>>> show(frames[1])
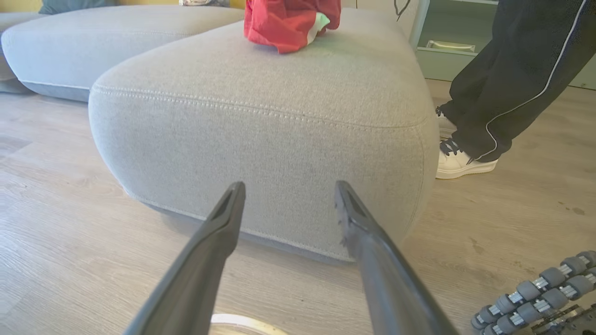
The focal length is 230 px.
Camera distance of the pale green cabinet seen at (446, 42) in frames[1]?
141.8 cm
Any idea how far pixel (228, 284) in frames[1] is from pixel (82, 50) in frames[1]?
96.0 cm
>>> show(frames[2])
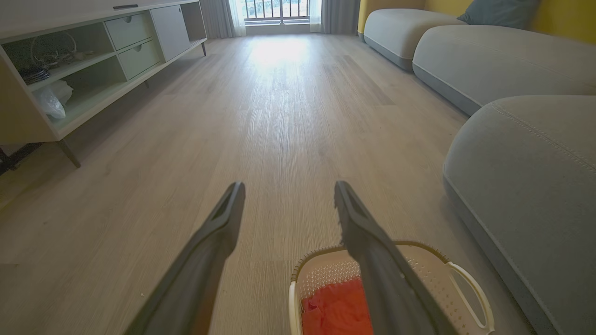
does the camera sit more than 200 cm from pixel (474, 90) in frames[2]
nope
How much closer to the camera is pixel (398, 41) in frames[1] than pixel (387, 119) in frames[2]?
64.2 cm
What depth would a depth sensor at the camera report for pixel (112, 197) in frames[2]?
76.4 cm
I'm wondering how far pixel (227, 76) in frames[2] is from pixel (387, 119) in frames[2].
124.1 cm
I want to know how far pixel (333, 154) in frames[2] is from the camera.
90.2 cm
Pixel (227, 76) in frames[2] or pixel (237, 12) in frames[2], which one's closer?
pixel (227, 76) in frames[2]
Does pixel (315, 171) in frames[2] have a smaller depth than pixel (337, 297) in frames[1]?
nope
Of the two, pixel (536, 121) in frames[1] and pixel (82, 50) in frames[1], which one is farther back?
pixel (536, 121) in frames[1]
